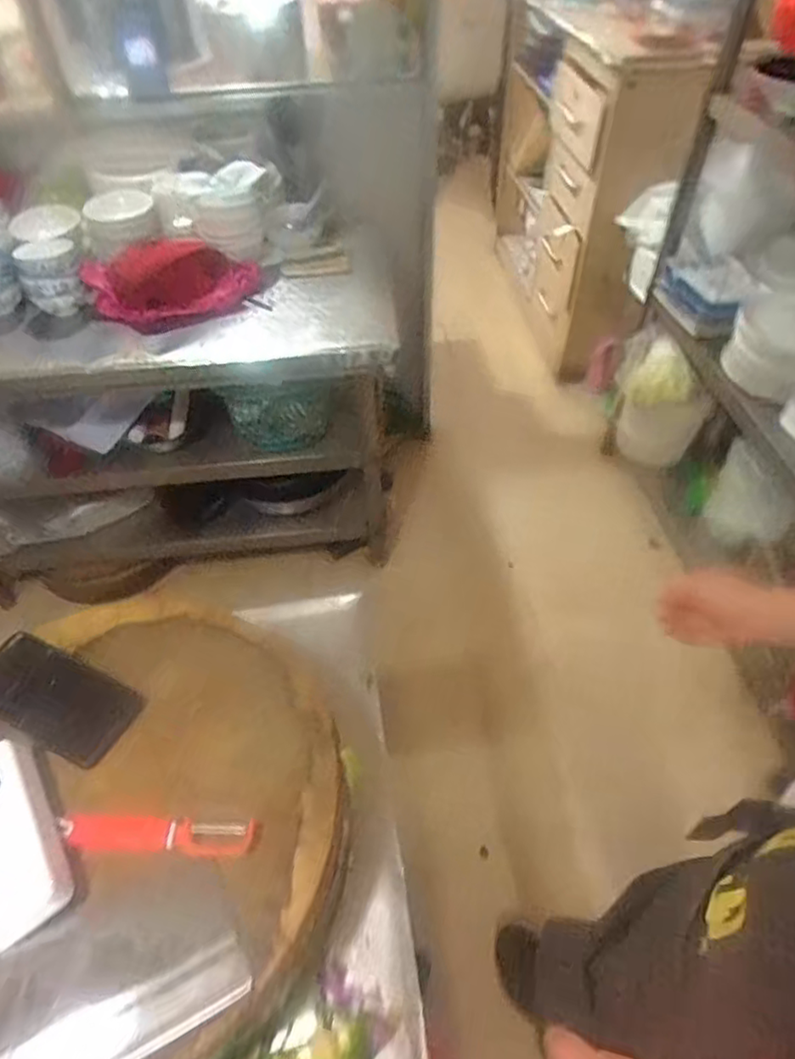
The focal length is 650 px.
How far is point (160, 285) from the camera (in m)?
1.23
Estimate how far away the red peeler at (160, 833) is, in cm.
53.5
